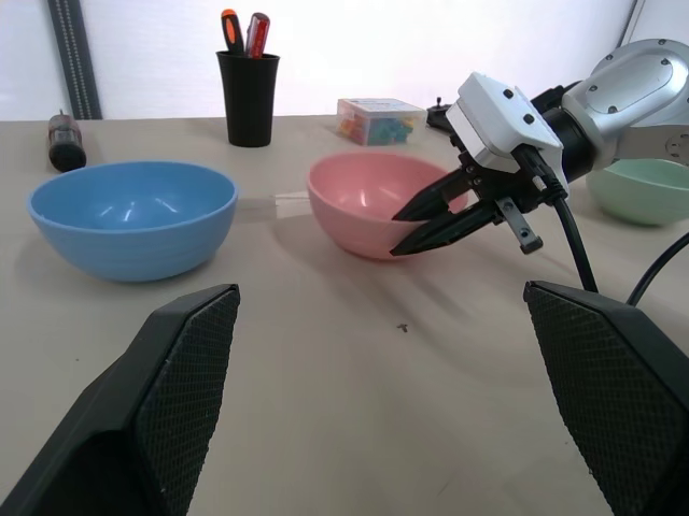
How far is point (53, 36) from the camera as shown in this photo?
2.320ft

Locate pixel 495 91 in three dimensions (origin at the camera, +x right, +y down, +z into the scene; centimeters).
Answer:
(7.9, -8.9, 22.2)

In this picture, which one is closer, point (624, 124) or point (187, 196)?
point (624, 124)

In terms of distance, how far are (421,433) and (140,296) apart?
0.199 metres

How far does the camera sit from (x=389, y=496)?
18.0 cm

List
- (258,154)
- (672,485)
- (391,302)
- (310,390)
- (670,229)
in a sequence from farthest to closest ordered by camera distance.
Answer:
(258,154), (670,229), (391,302), (310,390), (672,485)

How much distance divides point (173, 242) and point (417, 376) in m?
0.174

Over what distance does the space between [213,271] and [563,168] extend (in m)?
0.252

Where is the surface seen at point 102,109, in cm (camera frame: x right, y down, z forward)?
(-46.1, -29.0, 80.3)

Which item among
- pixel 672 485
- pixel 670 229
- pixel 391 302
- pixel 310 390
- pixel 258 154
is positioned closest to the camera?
pixel 672 485

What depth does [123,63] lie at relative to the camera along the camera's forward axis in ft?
2.545

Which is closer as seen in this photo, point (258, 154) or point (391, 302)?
point (391, 302)

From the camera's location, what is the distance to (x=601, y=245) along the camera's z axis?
421 millimetres

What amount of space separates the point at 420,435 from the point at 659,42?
0.870ft

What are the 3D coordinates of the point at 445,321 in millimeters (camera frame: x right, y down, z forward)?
(68, 41, 290)

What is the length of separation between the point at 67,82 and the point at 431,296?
2.572ft

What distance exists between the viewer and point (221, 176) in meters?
0.345

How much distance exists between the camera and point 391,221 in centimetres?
30.7

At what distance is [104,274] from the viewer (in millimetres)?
275

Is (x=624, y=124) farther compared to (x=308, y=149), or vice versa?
(x=308, y=149)

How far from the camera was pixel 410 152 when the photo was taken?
674 millimetres

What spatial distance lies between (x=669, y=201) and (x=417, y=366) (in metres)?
0.383

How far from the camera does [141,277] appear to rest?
0.284 m
